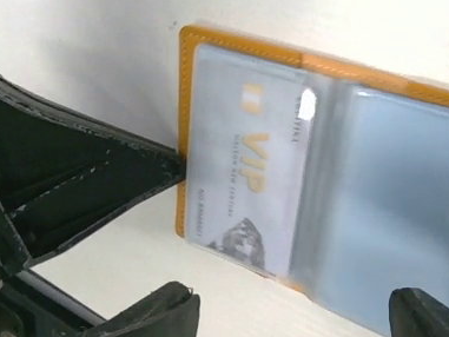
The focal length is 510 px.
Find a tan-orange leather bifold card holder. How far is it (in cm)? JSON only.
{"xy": [371, 186], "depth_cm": 19.9}
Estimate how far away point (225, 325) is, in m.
0.27
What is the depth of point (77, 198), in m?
0.20
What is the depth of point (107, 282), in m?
0.32
